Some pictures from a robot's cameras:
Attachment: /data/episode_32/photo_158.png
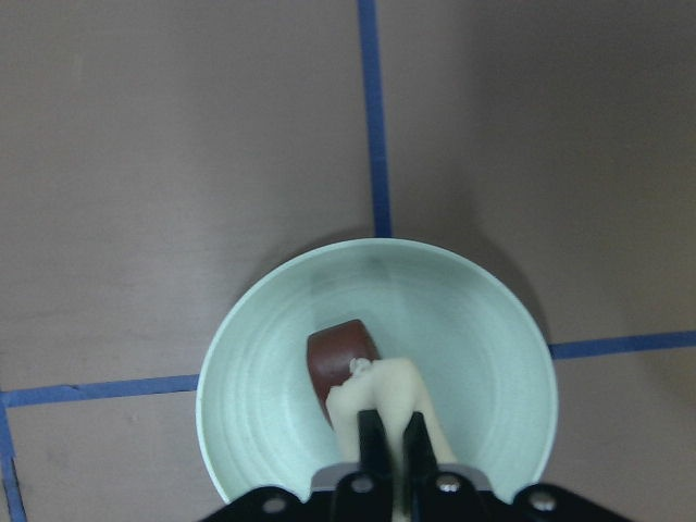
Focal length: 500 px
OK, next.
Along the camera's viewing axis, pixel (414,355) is 29 centimeters out.
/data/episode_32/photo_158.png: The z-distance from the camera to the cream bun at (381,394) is 16 centimeters.
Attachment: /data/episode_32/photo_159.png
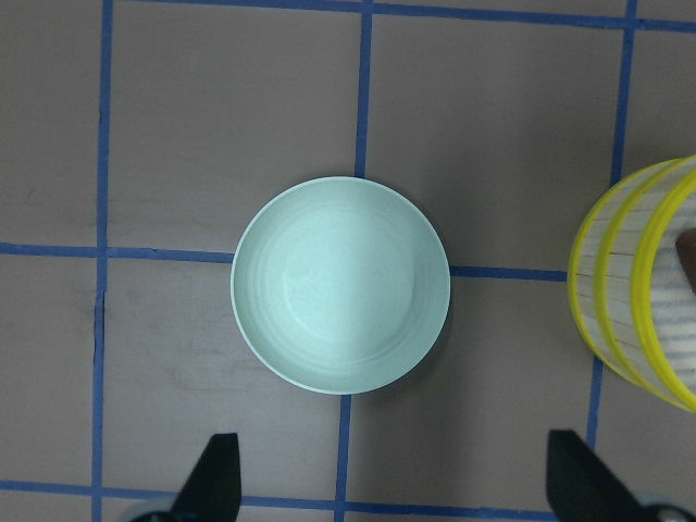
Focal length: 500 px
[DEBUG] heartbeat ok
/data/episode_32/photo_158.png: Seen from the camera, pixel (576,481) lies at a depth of 31 centimeters.
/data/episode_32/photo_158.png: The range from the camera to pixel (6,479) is 31 centimeters.
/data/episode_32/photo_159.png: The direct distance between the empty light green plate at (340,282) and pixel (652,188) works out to 27 centimeters.
